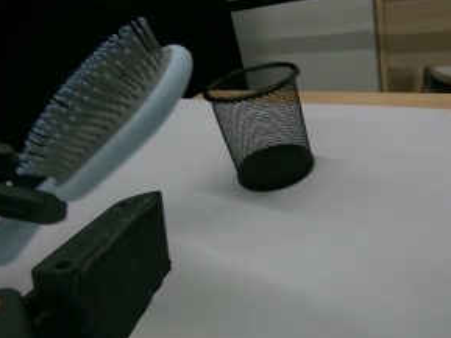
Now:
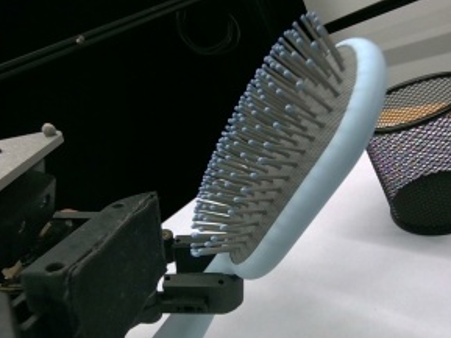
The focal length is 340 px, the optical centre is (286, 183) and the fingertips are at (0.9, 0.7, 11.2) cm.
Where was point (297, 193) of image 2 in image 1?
[112, 139]
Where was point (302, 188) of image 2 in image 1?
[117, 136]
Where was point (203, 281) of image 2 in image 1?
[29, 195]
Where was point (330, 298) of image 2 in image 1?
[175, 237]
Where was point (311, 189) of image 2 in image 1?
[124, 137]
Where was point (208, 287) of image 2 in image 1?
[32, 200]
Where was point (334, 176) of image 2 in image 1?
[144, 130]
